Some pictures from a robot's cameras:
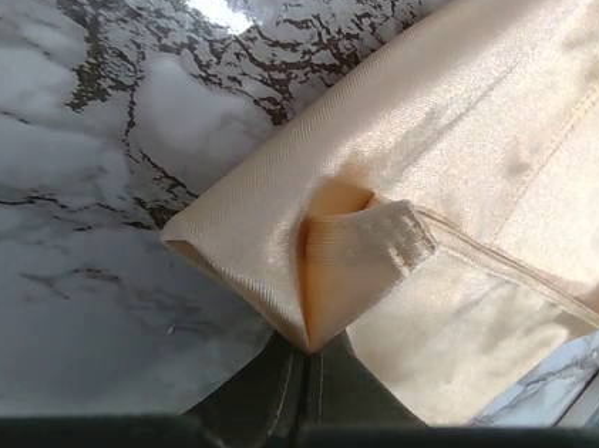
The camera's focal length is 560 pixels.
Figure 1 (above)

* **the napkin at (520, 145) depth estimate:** 18.2 centimetres
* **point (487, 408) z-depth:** 33.3 centimetres
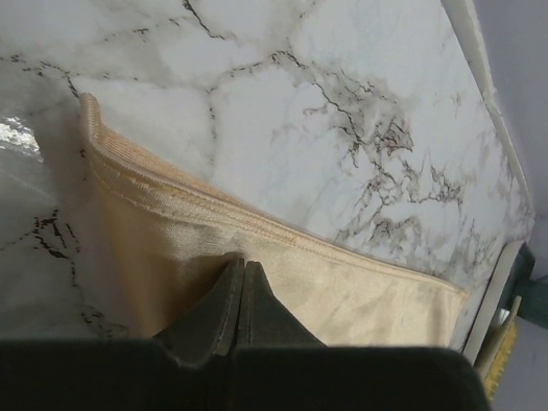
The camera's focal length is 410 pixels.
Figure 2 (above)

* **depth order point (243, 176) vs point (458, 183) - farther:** Point (458, 183)
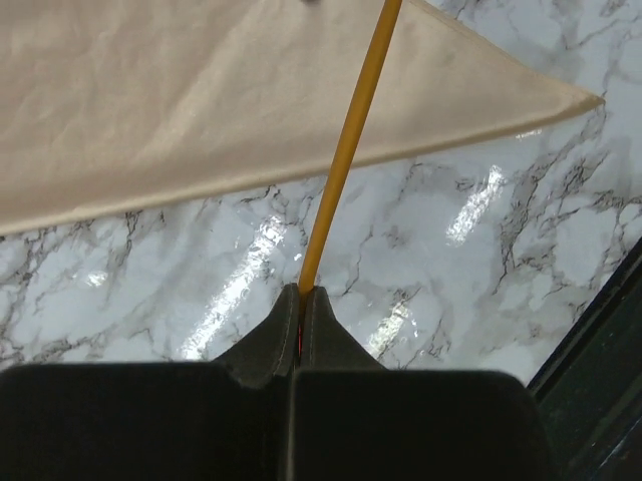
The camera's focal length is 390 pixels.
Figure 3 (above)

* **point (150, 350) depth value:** 28.9 centimetres
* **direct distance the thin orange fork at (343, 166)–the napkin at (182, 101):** 19.3 centimetres
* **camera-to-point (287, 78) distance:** 27.4 centimetres
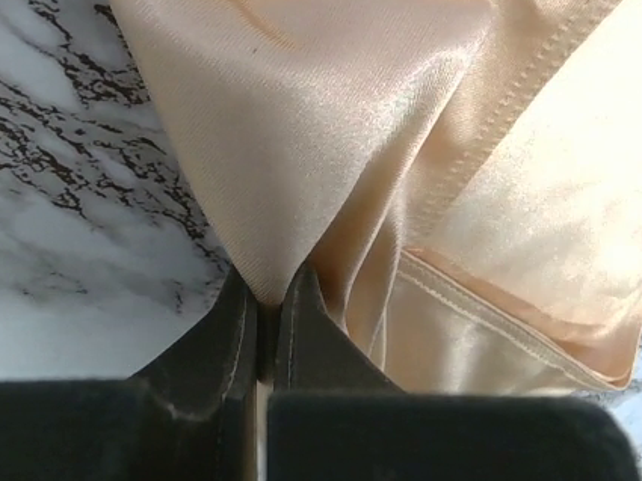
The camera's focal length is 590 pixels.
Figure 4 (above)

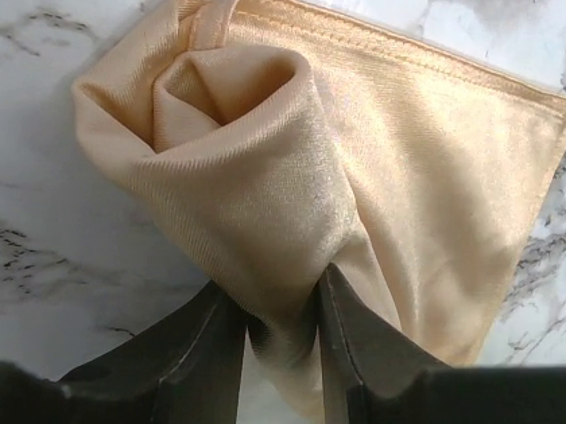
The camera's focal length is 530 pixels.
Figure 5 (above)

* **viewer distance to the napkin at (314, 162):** 12.0 centimetres
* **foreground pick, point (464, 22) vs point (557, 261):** Point (464, 22)
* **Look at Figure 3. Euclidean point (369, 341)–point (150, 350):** 16.1 centimetres
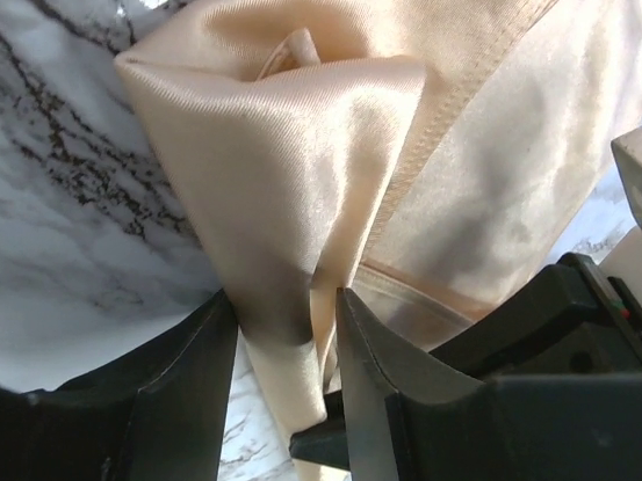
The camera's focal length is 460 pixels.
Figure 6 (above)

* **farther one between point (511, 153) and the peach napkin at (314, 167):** Point (511, 153)
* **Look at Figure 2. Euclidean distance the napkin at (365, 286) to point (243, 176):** 13.4 centimetres
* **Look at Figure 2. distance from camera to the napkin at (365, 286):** 24.4 centimetres
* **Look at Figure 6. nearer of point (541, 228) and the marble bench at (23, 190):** The marble bench at (23, 190)
